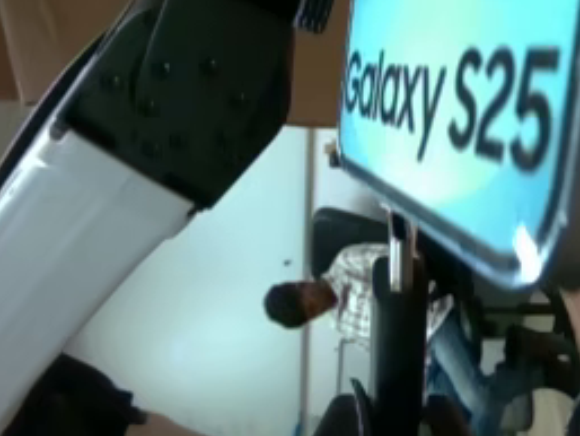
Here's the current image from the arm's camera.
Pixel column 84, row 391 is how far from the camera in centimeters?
40.1
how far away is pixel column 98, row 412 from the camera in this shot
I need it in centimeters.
39.9
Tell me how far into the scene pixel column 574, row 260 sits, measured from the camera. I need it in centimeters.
4.7
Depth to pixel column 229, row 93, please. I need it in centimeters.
22.9
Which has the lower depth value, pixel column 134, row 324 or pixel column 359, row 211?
pixel column 359, row 211
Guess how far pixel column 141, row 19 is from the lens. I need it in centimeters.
21.8
